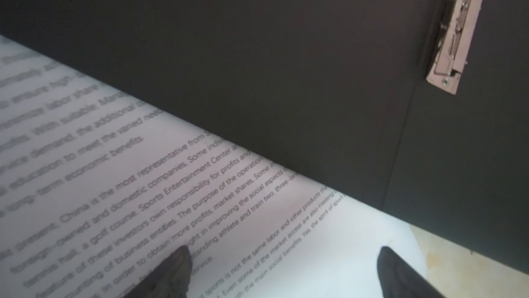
1. fingers to the paper at column 121, row 184 how far
0.076 meters.
